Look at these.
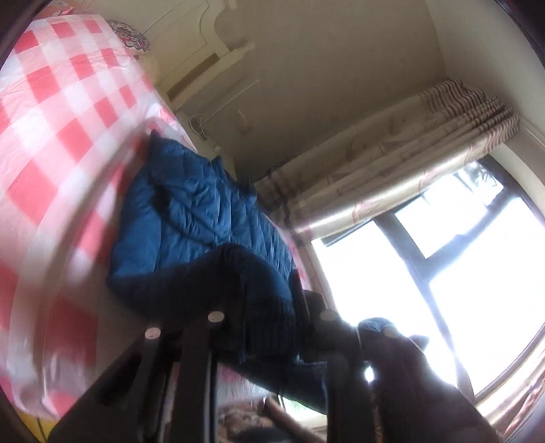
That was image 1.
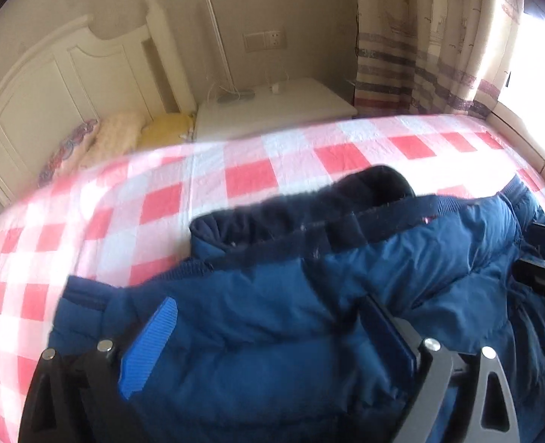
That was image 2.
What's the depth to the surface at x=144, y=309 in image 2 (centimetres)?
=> 12.6 cm
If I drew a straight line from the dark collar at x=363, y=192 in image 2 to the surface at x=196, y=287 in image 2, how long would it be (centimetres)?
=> 15.7 cm
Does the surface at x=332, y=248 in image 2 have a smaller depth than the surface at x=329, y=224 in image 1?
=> yes
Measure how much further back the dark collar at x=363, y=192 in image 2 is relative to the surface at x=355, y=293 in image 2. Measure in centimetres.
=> 8.8 cm
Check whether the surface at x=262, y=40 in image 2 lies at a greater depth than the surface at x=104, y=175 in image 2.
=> yes
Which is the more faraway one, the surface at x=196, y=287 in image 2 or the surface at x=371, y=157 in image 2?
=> the surface at x=371, y=157 in image 2
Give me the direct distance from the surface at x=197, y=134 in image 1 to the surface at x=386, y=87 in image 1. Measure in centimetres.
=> 134.8 cm
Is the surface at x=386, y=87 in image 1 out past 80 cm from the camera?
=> yes
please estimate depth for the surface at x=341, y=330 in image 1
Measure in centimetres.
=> 7.6 cm
